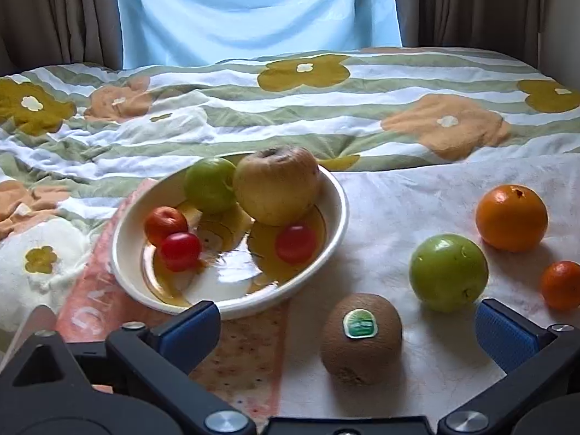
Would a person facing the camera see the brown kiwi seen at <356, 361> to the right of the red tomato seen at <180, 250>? no
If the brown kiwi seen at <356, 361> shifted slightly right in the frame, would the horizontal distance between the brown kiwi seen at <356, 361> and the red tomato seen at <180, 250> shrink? no
